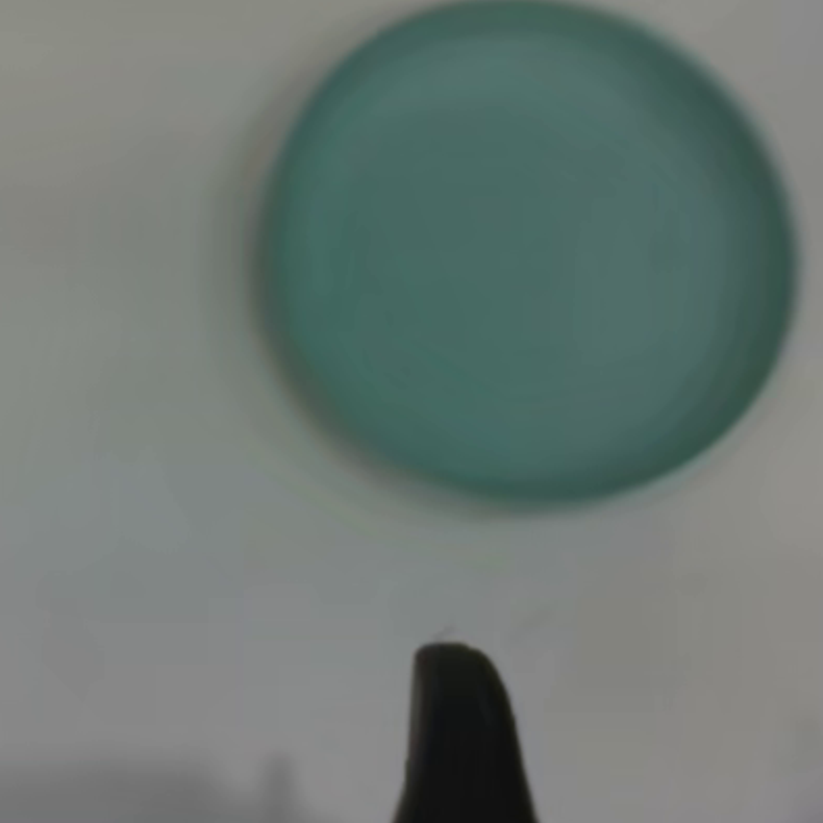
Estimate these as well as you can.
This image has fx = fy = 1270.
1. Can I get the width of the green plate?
I'd say 19.8 cm.
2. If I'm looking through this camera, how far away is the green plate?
Roughly 49.3 cm.
